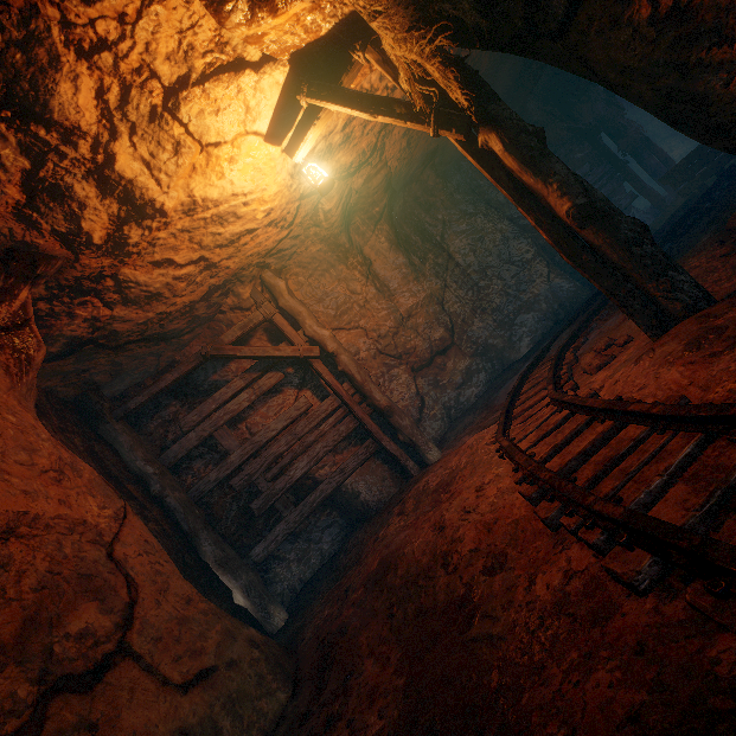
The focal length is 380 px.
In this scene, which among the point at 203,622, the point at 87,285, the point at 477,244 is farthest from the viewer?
the point at 477,244

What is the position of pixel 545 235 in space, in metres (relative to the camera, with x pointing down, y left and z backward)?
(-1.24, -1.67, -3.54)

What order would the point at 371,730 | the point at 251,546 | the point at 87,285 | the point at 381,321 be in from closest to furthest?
the point at 371,730, the point at 87,285, the point at 251,546, the point at 381,321

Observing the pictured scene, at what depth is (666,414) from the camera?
2.14 metres

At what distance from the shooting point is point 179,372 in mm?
6213

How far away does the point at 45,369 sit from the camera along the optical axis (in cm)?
490

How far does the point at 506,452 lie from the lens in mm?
3839

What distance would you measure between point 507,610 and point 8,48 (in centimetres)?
466

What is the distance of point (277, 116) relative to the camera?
4.36m

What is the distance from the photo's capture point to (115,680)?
8.39ft

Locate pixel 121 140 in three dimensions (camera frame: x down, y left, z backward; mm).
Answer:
(-1975, 2137, -3325)

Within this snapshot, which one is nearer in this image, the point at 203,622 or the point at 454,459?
the point at 203,622

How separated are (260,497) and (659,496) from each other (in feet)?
17.9

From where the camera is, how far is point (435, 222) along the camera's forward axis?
883 cm

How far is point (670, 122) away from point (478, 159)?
148 cm

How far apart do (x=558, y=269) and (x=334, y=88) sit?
23.1 feet

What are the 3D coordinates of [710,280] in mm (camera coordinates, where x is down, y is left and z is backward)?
(-876, -3421, -3763)

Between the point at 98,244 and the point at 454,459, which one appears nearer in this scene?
the point at 98,244

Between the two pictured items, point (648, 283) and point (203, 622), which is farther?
point (203, 622)

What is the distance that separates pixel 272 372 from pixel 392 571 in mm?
4167

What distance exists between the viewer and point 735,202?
17.4 feet

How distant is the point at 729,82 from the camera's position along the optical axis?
8.38ft

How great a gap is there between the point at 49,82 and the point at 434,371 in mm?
6842
